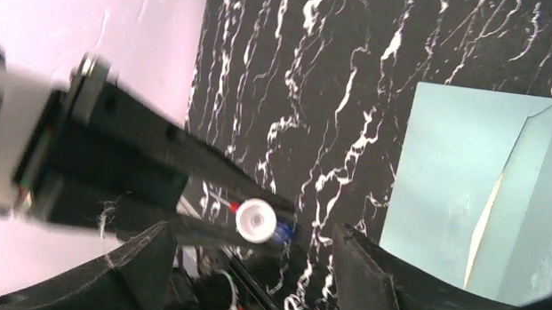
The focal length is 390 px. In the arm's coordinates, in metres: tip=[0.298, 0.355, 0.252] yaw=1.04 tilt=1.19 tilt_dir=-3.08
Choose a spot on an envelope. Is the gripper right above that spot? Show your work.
Envelope: at (479, 206)
Going straight down, the gripper lands at: (504, 207)
Gap right in the image ≈ -0.019 m
Gap up in the image ≈ 0.001 m
Image right, in the arm's axes = (cos(yaw), sin(yaw)) = (cos(1.04), sin(1.04)) = (0.506, 0.862)
Image up, in the arm's axes = (-sin(yaw), cos(yaw)) = (-0.862, 0.506)
Move = gap right × image right + gap up × image up = -0.019 × (0.506, 0.862) + 0.001 × (-0.862, 0.506) = (-0.010, -0.016) m
New position = tip + move = (0.298, 0.355) + (-0.010, -0.016) = (0.288, 0.339) m
Length of the move = √((-0.010)² + (-0.016)²) = 0.019 m
Lined up (within 0.02 m)? 0.019 < 0.02, so yes
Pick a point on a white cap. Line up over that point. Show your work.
White cap: at (253, 216)
Going straight down, the gripper lands at: (504, 207)
Gap right in the image ≈ -0.038 m
Gap up in the image ≈ 0.002 m
Image right, in the arm's axes = (cos(yaw), sin(yaw)) = (cos(1.04), sin(1.04)) = (0.506, 0.862)
Image up, in the arm's axes = (-sin(yaw), cos(yaw)) = (-0.862, 0.506)
Move = gap right × image right + gap up × image up = -0.038 × (0.506, 0.862) + 0.002 × (-0.862, 0.506) = (-0.021, -0.032) m
New position = tip + move = (0.298, 0.355) + (-0.021, -0.032) = (0.277, 0.323) m
Length of the move = √((-0.021)² + (-0.032)²) = 0.038 m
Lined up already (within 0.02 m)? 0.038 ≥ 0.02, so no
